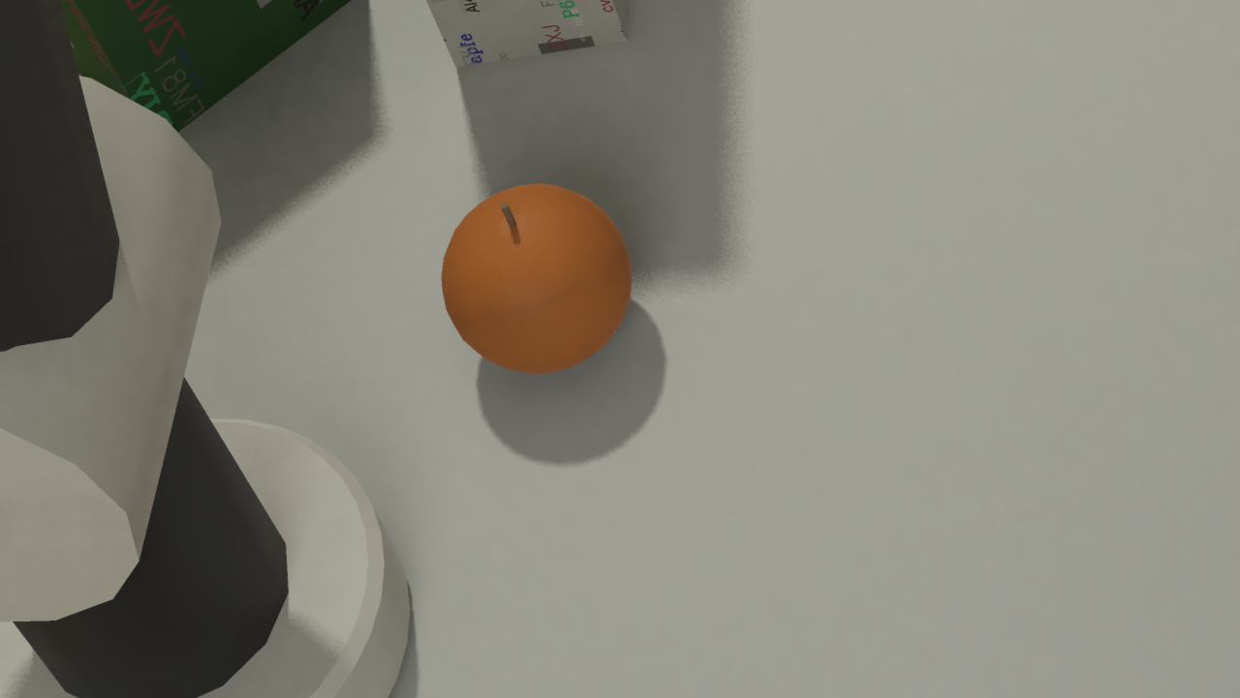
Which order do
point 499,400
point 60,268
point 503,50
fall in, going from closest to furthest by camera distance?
point 60,268
point 499,400
point 503,50

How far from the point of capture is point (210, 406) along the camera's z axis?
111.1 cm

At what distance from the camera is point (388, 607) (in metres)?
1.01

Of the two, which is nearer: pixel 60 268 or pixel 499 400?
pixel 60 268

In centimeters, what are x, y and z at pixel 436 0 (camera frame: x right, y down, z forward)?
(-6.5, -12.4, 114.9)

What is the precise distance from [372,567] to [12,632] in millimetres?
120

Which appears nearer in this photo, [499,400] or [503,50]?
[499,400]

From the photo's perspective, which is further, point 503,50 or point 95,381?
point 503,50

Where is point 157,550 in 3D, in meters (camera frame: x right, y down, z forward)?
(-0.135, 0.059, 0.945)

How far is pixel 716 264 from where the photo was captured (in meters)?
1.09

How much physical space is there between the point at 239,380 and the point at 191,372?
2.0 centimetres

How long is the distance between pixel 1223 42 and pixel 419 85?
0.950 ft

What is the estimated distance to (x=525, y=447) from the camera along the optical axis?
3.499 ft

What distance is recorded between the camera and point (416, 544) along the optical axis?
105.4 cm

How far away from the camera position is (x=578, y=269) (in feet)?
3.42

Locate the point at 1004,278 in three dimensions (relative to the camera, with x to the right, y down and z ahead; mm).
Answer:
(126, -23, 1058)

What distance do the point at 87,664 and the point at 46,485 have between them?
130 mm

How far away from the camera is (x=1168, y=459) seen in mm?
1000

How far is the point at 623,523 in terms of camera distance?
1.04 metres

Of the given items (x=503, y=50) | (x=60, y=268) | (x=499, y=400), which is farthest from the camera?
(x=503, y=50)

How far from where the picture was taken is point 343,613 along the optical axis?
100.1 centimetres

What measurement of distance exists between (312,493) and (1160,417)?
26.9 centimetres

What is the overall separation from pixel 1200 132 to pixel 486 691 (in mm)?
301
